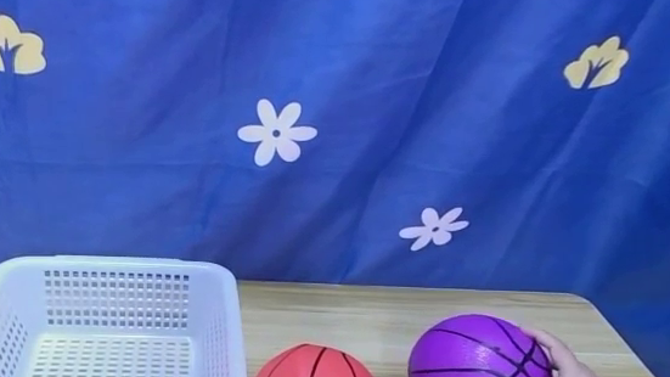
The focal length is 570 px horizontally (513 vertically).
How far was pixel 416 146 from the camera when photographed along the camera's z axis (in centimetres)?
69.4

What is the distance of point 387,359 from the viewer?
701mm

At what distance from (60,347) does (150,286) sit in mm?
127

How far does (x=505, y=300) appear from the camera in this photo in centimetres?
88.5

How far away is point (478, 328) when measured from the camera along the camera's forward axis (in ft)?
1.93

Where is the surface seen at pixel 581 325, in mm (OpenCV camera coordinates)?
(328, 208, 833)

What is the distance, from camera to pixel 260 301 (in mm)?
748

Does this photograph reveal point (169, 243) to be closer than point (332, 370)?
No

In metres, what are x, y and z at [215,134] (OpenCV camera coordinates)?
(-0.133, -0.068, 0.645)

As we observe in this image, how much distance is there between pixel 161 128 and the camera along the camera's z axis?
0.62 meters

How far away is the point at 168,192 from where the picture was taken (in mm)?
665

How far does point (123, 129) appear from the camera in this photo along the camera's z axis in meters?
0.60

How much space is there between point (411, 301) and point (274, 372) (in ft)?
1.17

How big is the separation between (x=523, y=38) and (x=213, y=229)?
0.40 metres

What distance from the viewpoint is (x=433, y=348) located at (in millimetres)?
591

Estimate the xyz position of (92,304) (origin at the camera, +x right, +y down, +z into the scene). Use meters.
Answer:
(-0.274, 0.145, 0.608)

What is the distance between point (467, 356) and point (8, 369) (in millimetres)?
457

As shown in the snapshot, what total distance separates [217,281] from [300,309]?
0.17 meters

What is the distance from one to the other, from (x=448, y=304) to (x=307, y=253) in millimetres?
227
